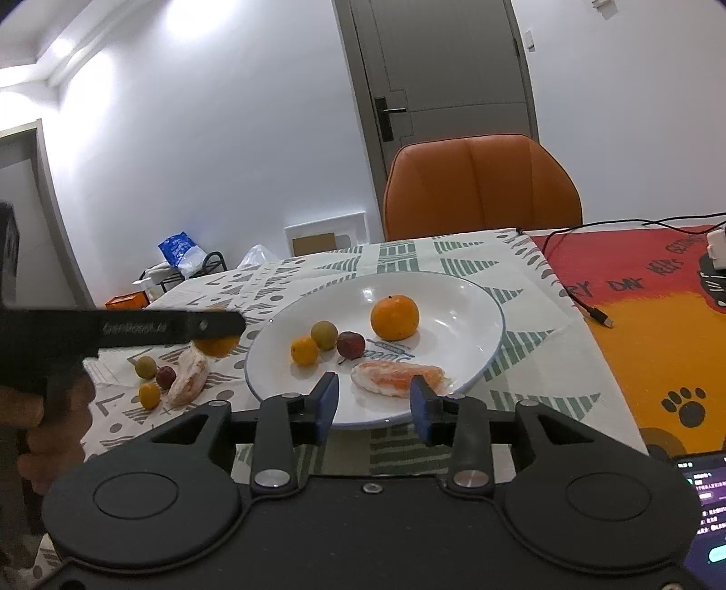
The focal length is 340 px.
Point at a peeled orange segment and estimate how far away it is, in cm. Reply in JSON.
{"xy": [397, 379], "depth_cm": 22.5}
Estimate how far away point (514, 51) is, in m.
1.257
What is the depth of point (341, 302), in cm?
34.1
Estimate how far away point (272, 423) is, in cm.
7.7
